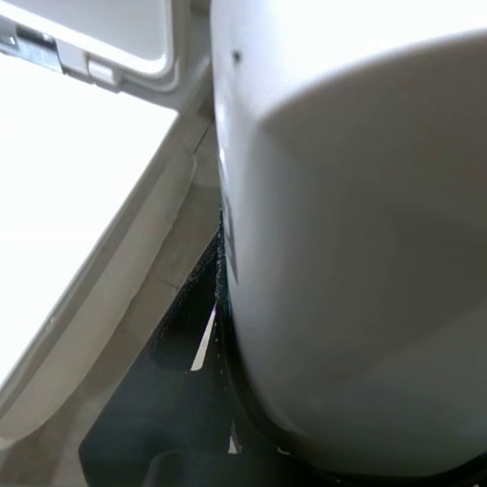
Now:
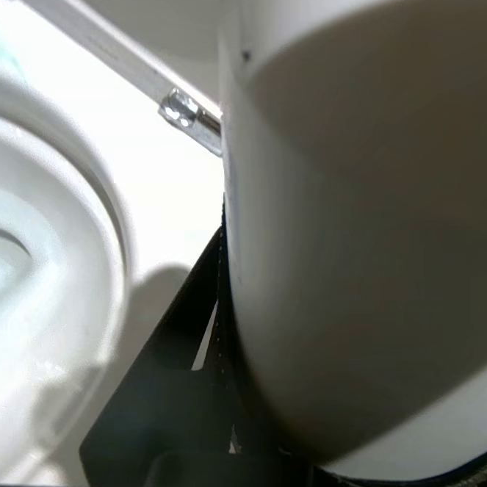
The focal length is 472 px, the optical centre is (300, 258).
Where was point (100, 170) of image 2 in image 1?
out of view
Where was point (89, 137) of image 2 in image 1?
out of view
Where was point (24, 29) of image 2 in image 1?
out of view
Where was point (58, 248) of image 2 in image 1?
out of view
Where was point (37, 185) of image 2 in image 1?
out of view
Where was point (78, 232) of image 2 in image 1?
out of view
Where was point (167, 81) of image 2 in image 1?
out of view
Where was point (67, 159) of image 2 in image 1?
out of view
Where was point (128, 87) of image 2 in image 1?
out of view
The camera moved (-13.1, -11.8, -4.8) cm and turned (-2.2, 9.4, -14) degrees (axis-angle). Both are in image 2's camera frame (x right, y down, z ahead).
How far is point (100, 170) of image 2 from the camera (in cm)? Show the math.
Match in image 1: out of view, so can't triangulate
Depth by eye ≈ 33.8 cm
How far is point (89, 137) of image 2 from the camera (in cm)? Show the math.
Match in image 1: out of view, so can't triangulate
Depth by eye ≈ 33.3 cm
